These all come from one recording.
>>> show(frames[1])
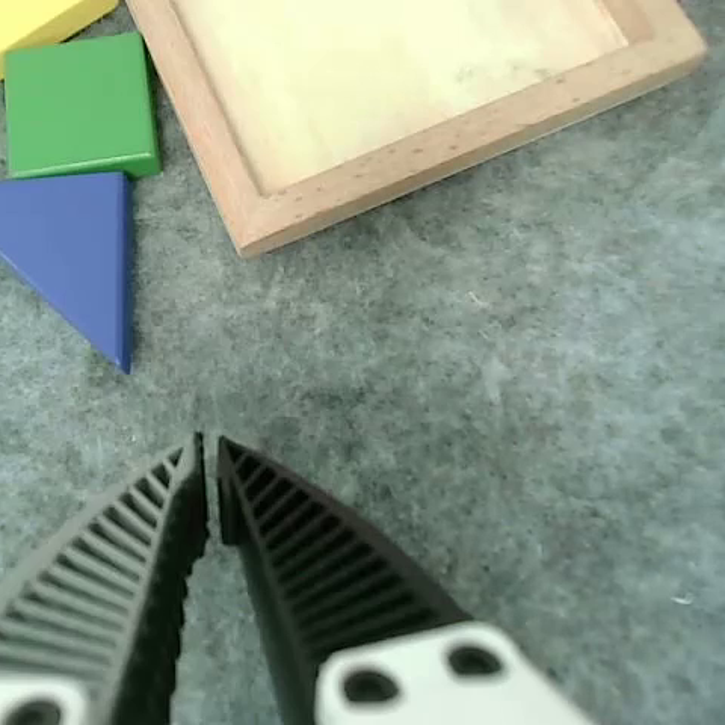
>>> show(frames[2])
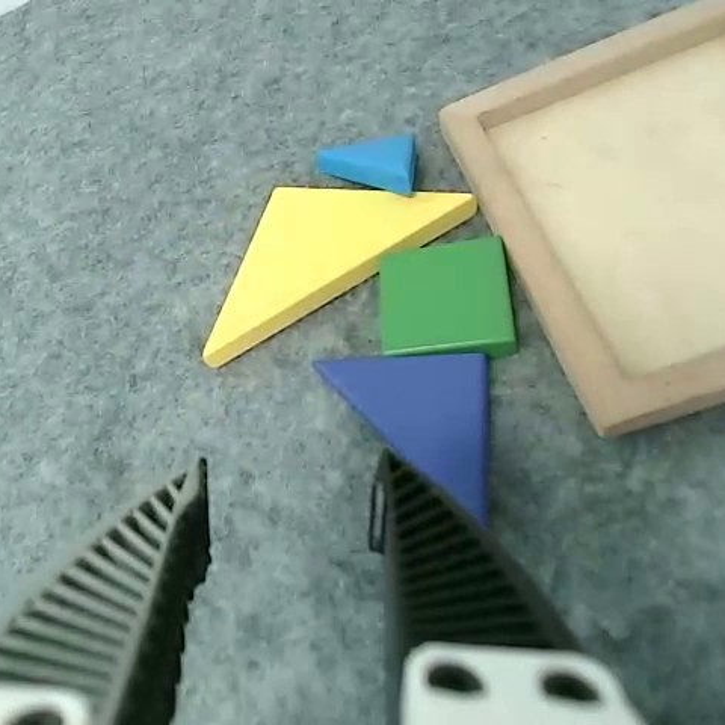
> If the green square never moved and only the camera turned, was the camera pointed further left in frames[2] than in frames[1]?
yes
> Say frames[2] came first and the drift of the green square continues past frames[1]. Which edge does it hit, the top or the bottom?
the top
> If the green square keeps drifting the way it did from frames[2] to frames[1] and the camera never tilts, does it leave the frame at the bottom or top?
top
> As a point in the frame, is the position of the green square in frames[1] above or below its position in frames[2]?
above
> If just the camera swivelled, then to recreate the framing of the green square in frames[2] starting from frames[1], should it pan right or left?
left
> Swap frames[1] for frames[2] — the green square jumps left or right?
right
